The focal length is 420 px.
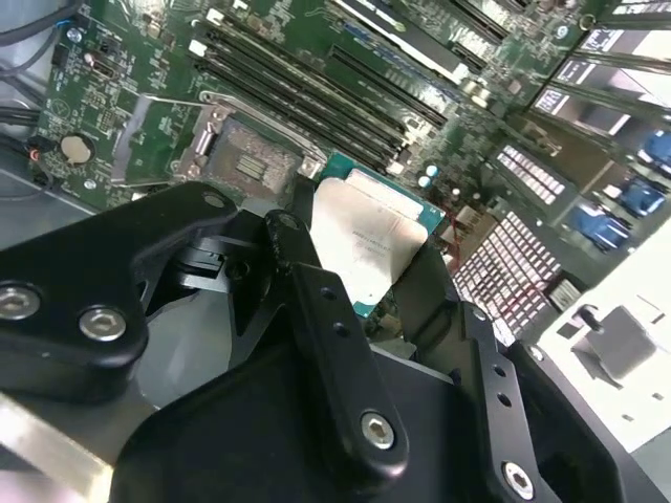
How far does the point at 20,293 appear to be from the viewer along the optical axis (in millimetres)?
58

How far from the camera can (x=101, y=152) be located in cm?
30.0

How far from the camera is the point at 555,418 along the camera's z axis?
0.10 m

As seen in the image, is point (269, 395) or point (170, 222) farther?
point (170, 222)

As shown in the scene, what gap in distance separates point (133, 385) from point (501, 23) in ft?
0.95

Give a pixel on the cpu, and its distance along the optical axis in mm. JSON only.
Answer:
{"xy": [367, 246], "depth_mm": 146}

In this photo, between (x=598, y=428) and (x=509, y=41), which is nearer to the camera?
(x=598, y=428)

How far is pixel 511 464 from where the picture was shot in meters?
0.07

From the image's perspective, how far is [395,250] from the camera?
0.483 feet

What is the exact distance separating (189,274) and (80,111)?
0.26 meters

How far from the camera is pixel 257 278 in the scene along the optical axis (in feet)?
0.35

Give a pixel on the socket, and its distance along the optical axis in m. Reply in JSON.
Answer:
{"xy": [246, 157], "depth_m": 0.299}

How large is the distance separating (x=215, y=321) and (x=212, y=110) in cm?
14.8

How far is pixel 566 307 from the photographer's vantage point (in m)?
0.18

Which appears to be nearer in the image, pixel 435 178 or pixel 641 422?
pixel 435 178

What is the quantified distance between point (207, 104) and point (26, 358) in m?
0.26

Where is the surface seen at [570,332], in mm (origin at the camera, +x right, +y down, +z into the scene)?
(106, 37, 184)

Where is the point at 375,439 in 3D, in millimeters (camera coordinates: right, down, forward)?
(6, 28, 61)

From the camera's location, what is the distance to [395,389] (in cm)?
8.2
